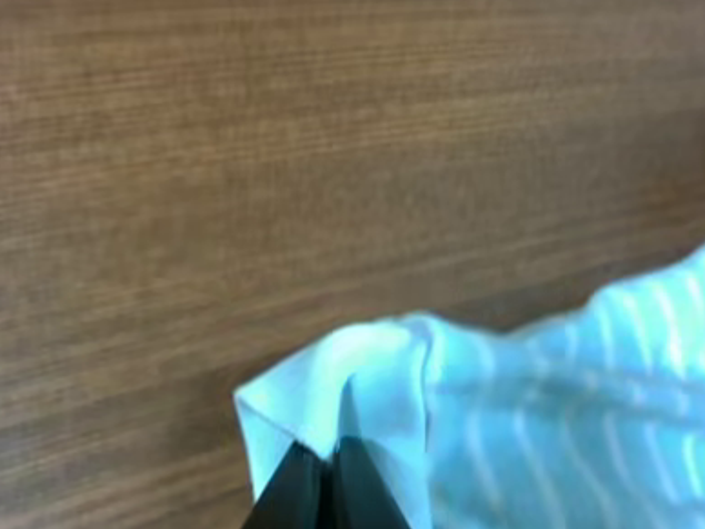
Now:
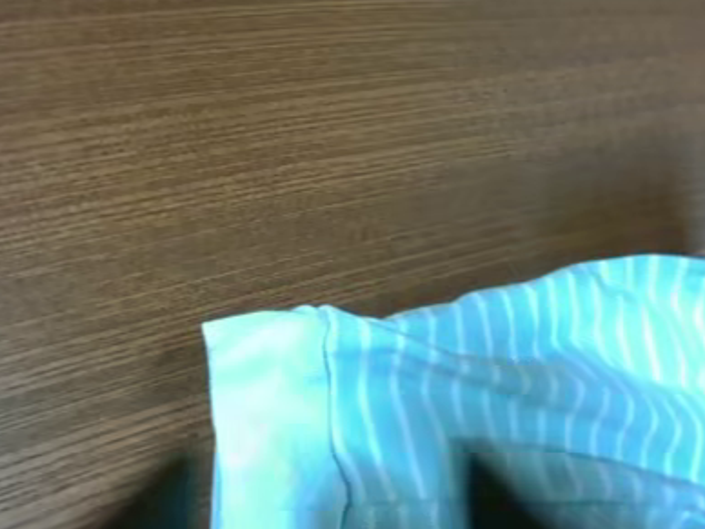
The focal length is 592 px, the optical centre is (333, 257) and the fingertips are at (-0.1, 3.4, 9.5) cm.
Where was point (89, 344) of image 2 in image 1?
[85, 358]
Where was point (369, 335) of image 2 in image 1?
[489, 358]
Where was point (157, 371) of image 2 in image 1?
[192, 403]
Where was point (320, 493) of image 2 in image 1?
out of view
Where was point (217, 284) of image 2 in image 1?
[278, 271]
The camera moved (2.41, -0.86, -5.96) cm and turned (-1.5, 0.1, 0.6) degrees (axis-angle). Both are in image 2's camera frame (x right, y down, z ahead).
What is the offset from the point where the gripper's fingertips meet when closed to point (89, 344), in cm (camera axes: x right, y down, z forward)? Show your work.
In image 1: (85, 358)
Lens distortion: small
Without the rotation = (85, 358) rotated by (1.5, -0.1, -0.6) degrees = (86, 345)
Parallax in x = 86 - 89 = -3 px, too small to triangulate
Depth ≈ 16.5 cm
Right of the camera = (x - centre x) · depth / focal length = (89 - 333) · 16.5 / 592 = -6.8 cm
Down from the camera = (y - centre y) · depth / focal length = (344 - 257) · 16.5 / 592 = 2.4 cm
Offset = (right, down, depth) - fingertips = (-6.8, 2.4, 16.5) - (-0.1, 3.4, 9.5) = (-6.7, -1.0, 7.0) cm
Would the fingertips close on that exact spot? no
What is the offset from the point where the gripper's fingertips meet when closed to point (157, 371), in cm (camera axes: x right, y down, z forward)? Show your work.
In image 1: (192, 403)
Lens distortion: small
Without the rotation = (192, 403) rotated by (1.5, -0.1, -0.6) degrees = (193, 388)
Parallax in x = 193 - 157 = 36 px
Pixels from centre = 193 - 333 = -140 px
Depth = (focal length · move right - pixels from centre · move ahead) / parallax = (592 · 2.41 - (-140) · (-5.96)) / 36 = (1426.72 - 834.4) / 36 = 592.32 / 36 = 16.5 cm
Right of the camera = (x - centre x) · depth / focal length = (157 - 333) · 16.5 / 592 = -4.9 cm
Down from the camera = (y - centre y) · depth / focal length = (371 - 257) · 16.5 / 592 = 3.2 cm
Offset = (right, down, depth) - fingertips = (-4.9, 3.2, 16.5) - (-0.1, 3.4, 9.5) = (-4.8, -0.2, 7.0) cm
Would the fingertips close on that exact spot? no
